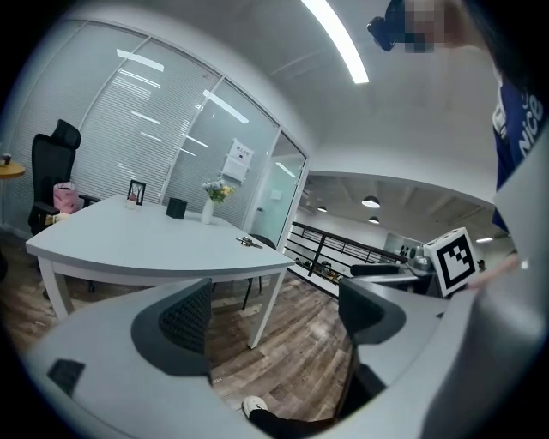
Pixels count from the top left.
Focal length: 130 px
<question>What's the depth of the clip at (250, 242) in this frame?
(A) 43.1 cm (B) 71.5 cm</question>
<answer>(B) 71.5 cm</answer>
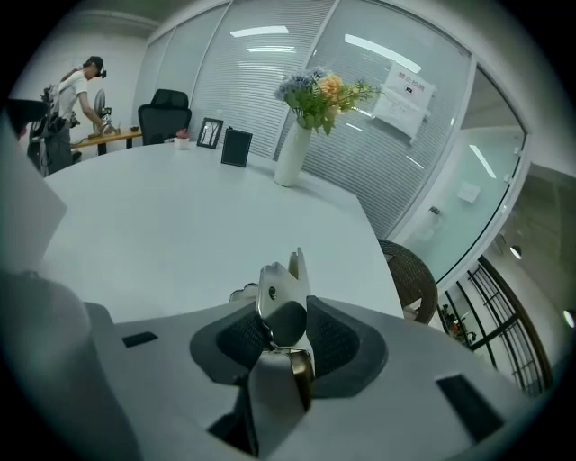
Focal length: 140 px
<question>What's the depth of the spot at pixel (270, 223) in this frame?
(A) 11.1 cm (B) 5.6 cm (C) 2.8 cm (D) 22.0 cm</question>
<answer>(D) 22.0 cm</answer>
